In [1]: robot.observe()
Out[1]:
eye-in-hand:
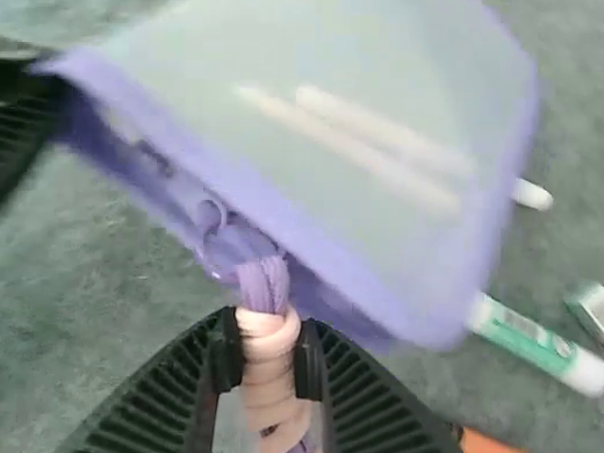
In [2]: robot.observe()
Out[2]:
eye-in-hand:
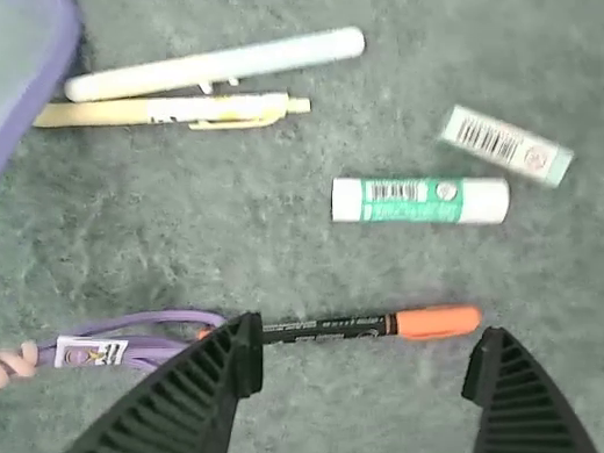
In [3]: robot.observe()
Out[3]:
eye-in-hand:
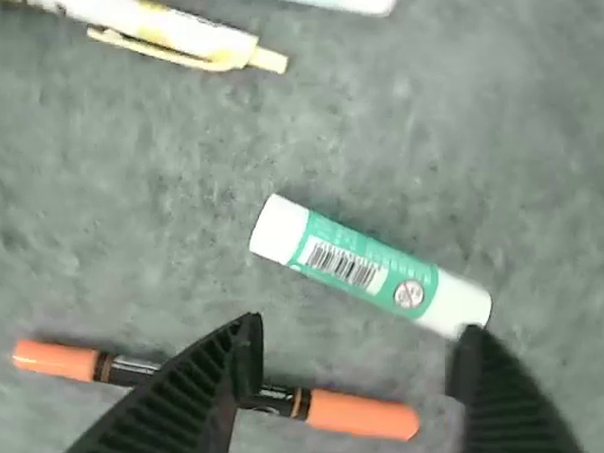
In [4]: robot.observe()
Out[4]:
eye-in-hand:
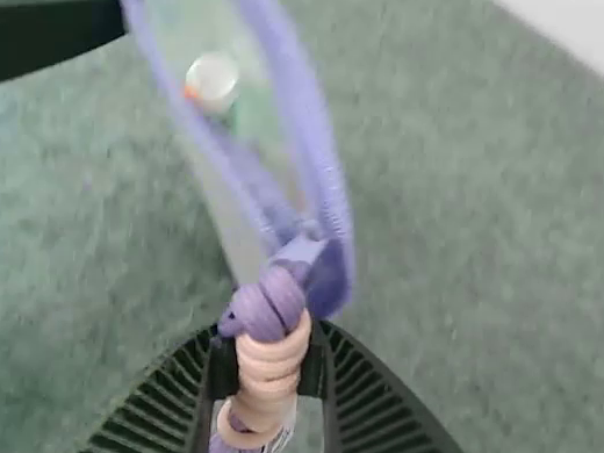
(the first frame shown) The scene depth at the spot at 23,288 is 26.2 centimetres.
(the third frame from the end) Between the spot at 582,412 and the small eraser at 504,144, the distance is 14.7 centimetres.
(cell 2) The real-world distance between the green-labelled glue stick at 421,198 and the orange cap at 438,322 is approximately 6.2 centimetres.
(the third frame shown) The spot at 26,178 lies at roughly 16.9 centimetres from the camera.
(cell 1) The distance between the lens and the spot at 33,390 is 25.9 centimetres.
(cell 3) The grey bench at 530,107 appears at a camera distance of 17.9 centimetres.
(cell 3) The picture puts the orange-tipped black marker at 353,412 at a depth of 18.0 centimetres.
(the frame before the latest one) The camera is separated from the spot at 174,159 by 17.2 centimetres.
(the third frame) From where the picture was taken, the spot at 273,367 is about 18.8 centimetres away.
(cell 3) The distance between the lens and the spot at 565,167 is 18.3 centimetres.
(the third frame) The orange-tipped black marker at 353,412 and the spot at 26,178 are 13.3 centimetres apart.
